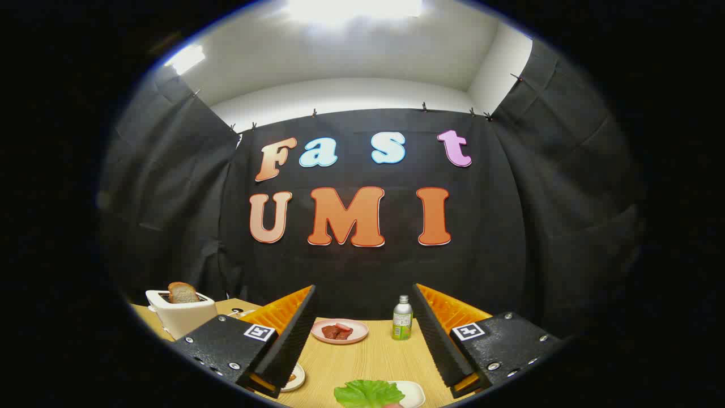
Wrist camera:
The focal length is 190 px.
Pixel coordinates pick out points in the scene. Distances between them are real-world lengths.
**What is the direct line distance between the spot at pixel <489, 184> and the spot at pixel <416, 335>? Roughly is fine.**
846 millimeters

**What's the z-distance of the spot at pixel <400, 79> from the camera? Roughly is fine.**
1564 millimeters

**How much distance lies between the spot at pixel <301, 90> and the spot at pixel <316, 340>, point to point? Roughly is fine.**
2280 millimeters

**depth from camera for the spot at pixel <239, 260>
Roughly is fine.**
950 millimeters

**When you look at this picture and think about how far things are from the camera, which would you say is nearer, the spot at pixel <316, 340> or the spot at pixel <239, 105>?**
The spot at pixel <316, 340>

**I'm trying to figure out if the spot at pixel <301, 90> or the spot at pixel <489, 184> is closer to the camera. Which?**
The spot at pixel <489, 184>

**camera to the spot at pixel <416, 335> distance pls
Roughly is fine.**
469 millimeters

